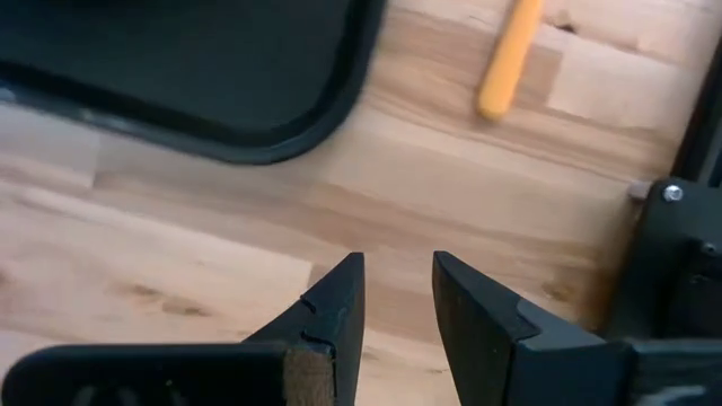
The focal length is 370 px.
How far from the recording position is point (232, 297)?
0.235m

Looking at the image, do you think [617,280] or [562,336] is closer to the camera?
[562,336]

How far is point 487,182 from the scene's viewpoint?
229 mm

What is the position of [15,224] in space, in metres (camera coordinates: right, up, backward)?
(-0.222, -0.013, -0.228)

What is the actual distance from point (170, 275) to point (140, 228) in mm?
35

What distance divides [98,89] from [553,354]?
266 mm

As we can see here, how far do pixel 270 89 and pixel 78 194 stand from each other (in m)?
0.138

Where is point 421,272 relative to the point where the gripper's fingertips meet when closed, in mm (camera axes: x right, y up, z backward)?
(24, -25, -127)

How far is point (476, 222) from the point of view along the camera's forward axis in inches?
9.14

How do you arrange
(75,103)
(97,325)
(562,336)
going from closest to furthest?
(562,336) < (75,103) < (97,325)

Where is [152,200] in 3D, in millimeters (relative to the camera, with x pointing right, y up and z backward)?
(-135, 2, -227)

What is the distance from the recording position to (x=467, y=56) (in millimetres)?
220

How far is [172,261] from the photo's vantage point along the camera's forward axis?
0.232 m

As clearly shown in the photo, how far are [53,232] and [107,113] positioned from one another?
87mm

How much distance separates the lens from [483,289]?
80mm

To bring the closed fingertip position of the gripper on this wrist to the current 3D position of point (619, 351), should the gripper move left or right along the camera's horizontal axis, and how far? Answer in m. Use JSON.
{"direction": "right", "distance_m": 0.016}

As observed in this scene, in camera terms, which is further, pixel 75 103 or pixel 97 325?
pixel 97 325

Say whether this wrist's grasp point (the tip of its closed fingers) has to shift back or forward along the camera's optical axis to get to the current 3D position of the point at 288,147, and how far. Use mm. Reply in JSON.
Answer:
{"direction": "forward", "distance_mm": 93}

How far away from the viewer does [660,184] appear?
208 millimetres

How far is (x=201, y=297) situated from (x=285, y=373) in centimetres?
22.8

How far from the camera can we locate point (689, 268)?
7.96 inches

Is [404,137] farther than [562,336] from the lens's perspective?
Yes

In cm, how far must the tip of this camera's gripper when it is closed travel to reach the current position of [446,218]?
12.9

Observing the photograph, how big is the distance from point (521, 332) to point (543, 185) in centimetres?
19.1

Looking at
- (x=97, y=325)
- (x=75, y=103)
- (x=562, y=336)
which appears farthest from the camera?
(x=97, y=325)

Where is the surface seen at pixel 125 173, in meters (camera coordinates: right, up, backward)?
(-0.150, 0.019, -0.225)

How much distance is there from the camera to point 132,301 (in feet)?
0.770
